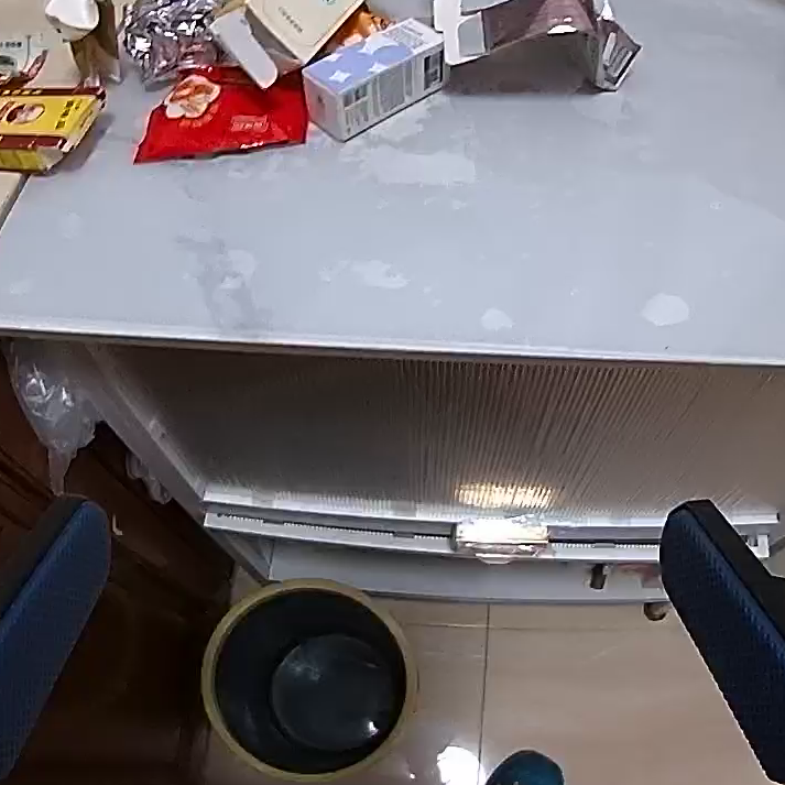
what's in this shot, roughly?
A pale tabletop with empty boxes and wrappers along its far edge, a dark round bin on the tiled floor below, and two blue-black gripper fingers at the sides.
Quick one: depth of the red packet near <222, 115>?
It's 44.1 centimeters away.
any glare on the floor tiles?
yes, a bright reflection near the bottom
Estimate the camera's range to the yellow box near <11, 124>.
Estimated at 42.9 centimeters.
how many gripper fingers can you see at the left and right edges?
There are two gripper fingers.
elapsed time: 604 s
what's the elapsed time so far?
604 s
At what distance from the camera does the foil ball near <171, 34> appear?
Depth: 46.0 centimeters.
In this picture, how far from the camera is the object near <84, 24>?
The object near <84, 24> sits about 42.6 centimeters away.
